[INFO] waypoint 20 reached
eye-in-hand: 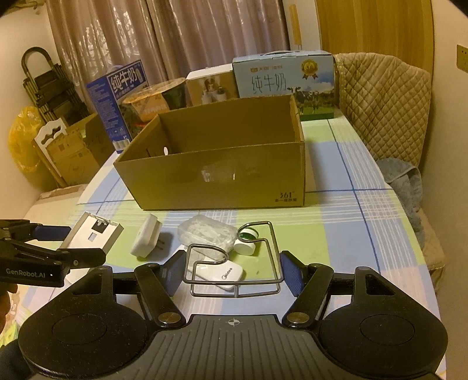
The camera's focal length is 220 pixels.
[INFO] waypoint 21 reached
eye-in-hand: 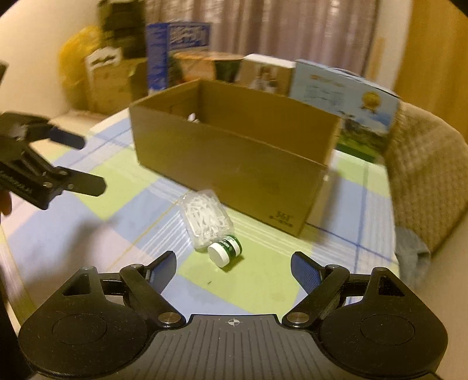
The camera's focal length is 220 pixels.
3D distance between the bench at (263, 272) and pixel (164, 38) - 642 mm
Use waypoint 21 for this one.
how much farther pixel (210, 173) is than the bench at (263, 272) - 49 mm
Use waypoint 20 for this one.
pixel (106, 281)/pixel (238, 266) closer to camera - pixel (106, 281)
